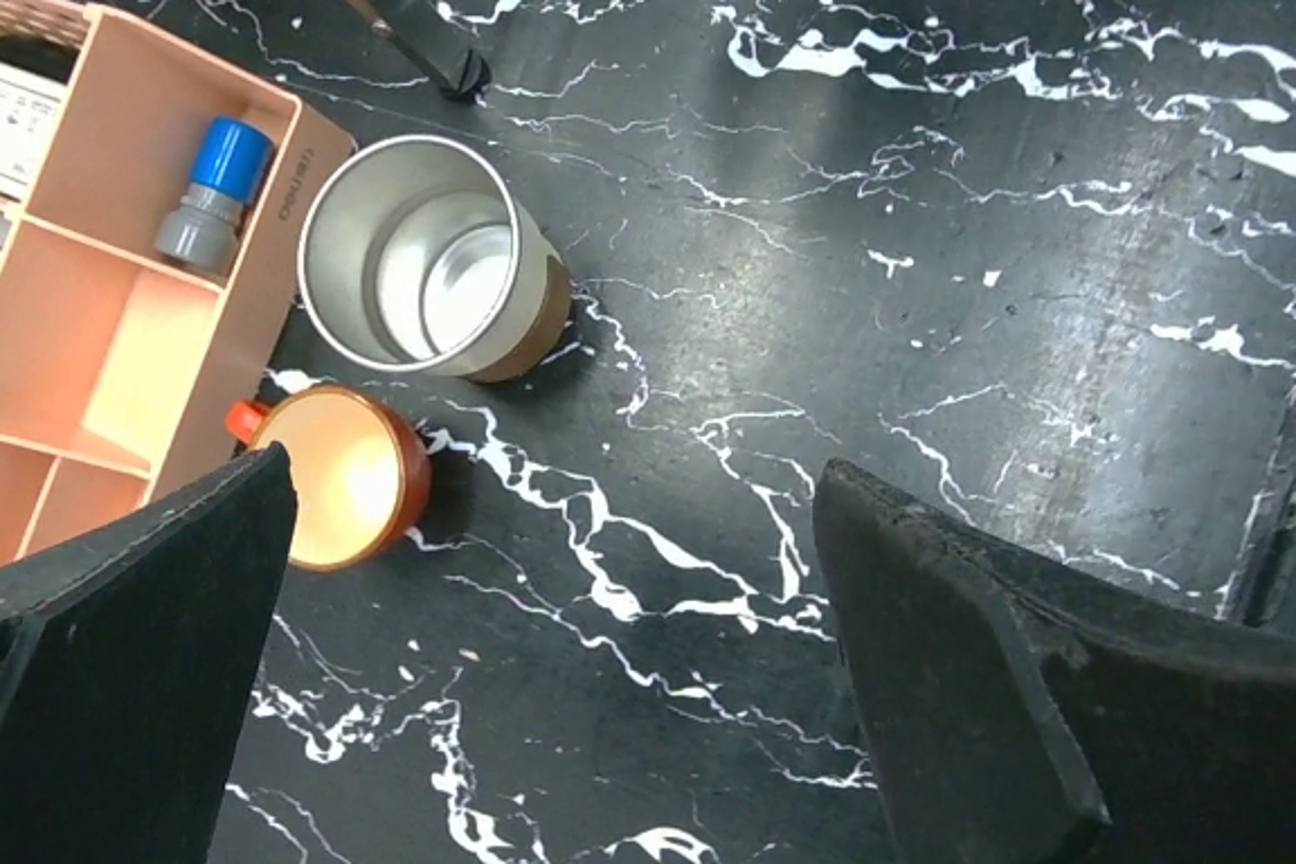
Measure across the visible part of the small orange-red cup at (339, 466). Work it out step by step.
True span ≈ 6.5 cm
Opposite edges: (304, 390), (380, 553)
Span in pixels = √((380 - 304)² + (553 - 390)²) = 180 px
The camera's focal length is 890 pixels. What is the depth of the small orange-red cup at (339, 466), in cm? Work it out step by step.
Distance from the camera = focal length · true span / span in pixels = 890 · 6.5 / 180 = 32.1 cm
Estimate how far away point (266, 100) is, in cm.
36.2
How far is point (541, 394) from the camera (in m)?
0.350
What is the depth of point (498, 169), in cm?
36.7
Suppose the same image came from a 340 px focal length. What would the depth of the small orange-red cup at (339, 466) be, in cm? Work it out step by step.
Distance from the camera = focal length · true span / span in pixels = 340 · 6.5 / 180 = 12.3 cm
